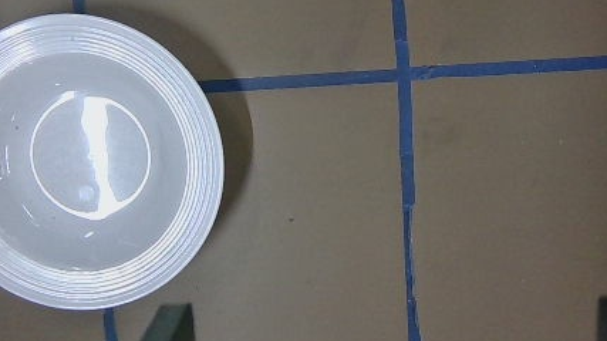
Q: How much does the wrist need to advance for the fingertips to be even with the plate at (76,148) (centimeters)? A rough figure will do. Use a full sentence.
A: The approach-axis offset between the TCP and the plate at (76,148) is 35 cm.
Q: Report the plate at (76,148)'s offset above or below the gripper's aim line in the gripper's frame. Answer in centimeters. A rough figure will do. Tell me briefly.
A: It's 4 cm down in the gripper's frame.
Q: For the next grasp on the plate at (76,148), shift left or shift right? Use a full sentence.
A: To line up with the plate at (76,148), the gripper must shift left.
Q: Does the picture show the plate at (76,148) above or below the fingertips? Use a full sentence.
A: The plate at (76,148) appears above the fingertips in the picture.
